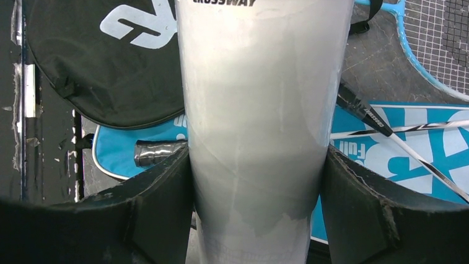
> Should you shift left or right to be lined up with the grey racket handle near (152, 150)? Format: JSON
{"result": "left"}
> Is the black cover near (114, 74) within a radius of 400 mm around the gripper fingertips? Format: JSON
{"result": true}
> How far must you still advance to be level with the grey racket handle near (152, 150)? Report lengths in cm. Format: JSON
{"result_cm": 7.0}
